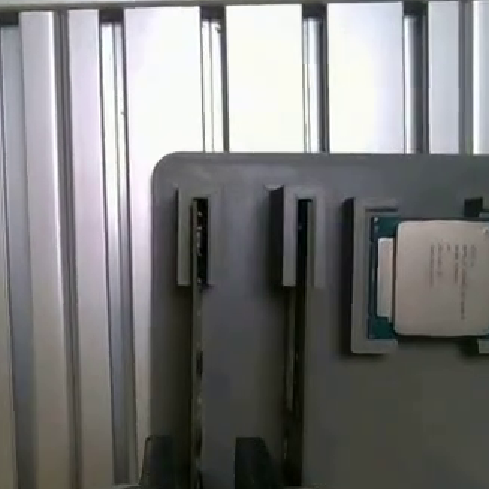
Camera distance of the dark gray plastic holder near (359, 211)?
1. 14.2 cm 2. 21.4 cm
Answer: 2
